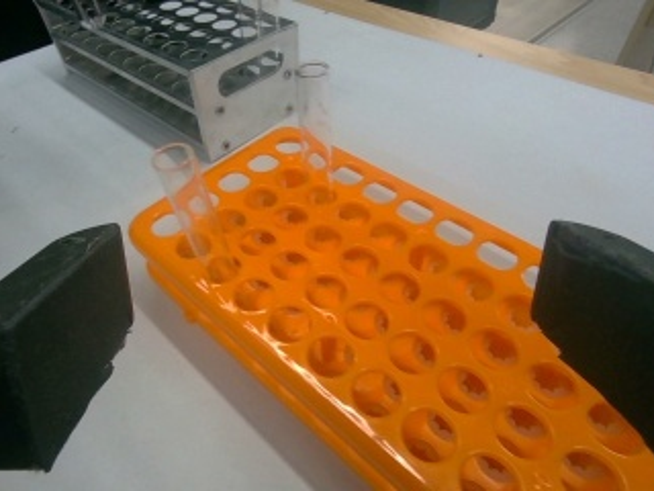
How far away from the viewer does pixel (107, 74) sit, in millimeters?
387 mm
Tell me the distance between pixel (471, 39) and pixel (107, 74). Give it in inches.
15.6 in
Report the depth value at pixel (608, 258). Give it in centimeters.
7.4 cm
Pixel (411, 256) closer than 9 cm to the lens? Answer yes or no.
no
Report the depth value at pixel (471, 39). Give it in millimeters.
522 mm
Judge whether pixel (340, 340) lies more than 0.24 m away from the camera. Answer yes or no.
no
